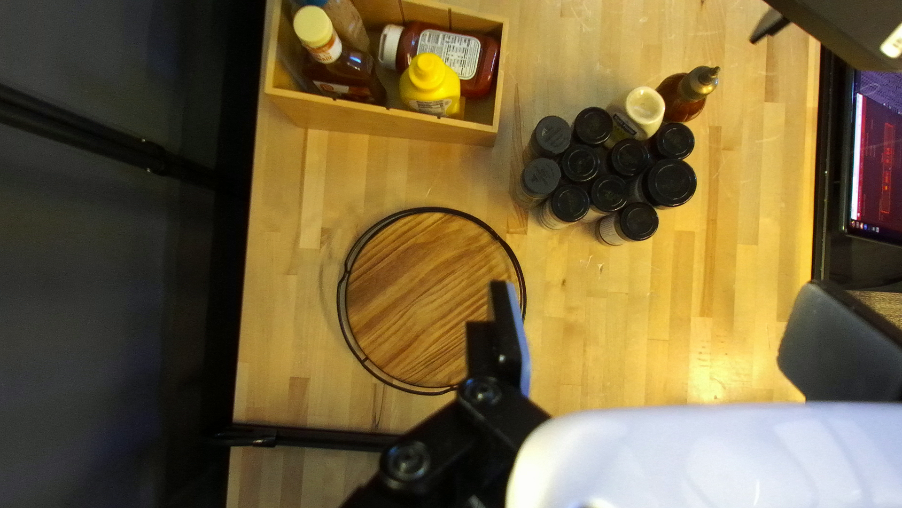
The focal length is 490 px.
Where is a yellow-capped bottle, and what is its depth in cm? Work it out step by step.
Location: (430, 82)
Opposite edges: (400, 80), (460, 87)
Size in the image = sqrt((460 - 400)^2 + (87 - 80)^2) = 60 px
Real size: about 7.1 cm
Depth = focal length * real size / size in the image = 490 * 7.1 / 60 = 58.0 cm
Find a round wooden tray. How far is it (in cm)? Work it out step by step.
Location: (427, 258)
Opposite edges: (360, 362), (488, 226)
Size in the image = sqrt((488 - 360)^2 + (362 - 226)^2) = 187 px
Real size: about 24.5 cm
Depth = focal length * real size / size in the image = 490 * 24.5 / 187 = 64.2 cm
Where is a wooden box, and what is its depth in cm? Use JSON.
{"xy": [317, 112], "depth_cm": 60.6}
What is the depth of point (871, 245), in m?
0.71
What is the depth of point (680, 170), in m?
0.55
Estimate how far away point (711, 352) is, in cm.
66.5
